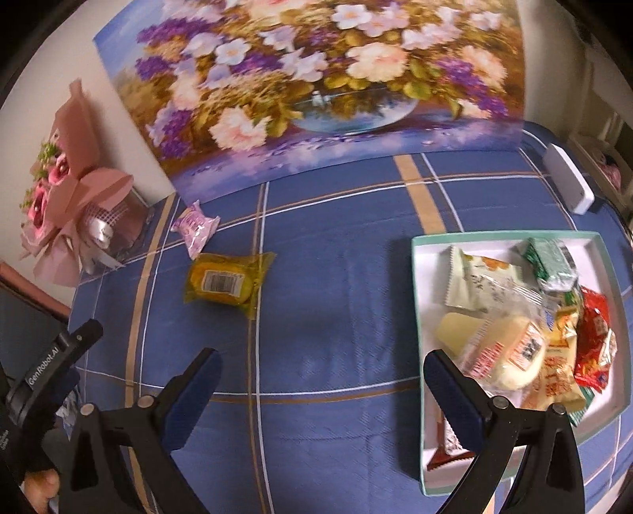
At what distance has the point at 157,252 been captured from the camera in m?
0.358

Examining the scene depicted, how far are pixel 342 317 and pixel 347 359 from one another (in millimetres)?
42

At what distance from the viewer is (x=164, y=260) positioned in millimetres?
341

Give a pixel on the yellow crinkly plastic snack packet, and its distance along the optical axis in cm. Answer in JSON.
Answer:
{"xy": [226, 283], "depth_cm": 23.8}

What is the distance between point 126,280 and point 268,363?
1.160 ft

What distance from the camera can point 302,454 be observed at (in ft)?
0.598

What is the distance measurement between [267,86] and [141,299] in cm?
37.0

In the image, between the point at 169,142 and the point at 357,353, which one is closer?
the point at 357,353

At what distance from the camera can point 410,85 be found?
0.223 meters

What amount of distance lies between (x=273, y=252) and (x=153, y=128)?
0.278 m

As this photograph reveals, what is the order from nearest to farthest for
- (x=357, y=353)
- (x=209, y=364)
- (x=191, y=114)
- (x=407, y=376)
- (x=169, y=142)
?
1. (x=209, y=364)
2. (x=407, y=376)
3. (x=357, y=353)
4. (x=191, y=114)
5. (x=169, y=142)

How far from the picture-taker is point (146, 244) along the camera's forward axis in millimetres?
381

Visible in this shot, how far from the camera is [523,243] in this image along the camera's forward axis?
19.7cm

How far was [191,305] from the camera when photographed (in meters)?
0.287

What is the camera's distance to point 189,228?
29.8 centimetres

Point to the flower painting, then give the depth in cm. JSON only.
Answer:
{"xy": [317, 79], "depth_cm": 22.6}

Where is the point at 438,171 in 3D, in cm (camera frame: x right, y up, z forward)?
(16.1, 14.6, 28.2)

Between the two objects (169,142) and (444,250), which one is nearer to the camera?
(444,250)

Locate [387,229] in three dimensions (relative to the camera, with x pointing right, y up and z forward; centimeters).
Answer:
(7.5, 5.5, 26.3)
